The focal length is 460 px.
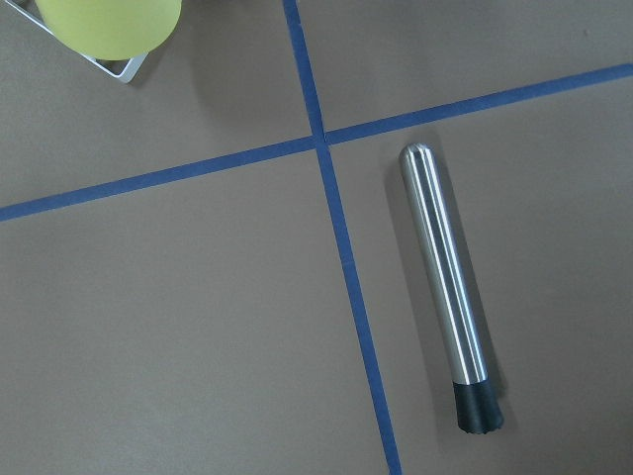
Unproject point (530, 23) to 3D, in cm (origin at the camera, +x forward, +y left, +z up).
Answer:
(33.2, -15.5, 15.7)

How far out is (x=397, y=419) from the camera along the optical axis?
0.35 m

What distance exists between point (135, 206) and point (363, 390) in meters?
0.22

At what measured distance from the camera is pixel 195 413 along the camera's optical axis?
34.9cm

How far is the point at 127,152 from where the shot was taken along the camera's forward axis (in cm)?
33.9

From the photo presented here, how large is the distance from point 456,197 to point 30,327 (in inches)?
13.13

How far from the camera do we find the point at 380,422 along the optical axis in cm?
34.8

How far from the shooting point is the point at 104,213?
341mm

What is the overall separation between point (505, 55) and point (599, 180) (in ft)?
0.38

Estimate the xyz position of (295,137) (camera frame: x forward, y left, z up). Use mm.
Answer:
(338, 16, 76)

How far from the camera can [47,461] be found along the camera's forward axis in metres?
0.35

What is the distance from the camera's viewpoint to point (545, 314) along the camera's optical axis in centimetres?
34.3

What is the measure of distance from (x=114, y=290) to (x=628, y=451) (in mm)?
409

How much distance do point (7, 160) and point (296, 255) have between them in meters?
0.23

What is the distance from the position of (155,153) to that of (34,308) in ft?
0.49

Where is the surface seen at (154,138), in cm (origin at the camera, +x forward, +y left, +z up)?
(33.8, 11.9, 7.5)

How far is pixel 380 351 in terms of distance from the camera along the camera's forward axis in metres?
0.34

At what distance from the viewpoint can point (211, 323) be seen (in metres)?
0.34
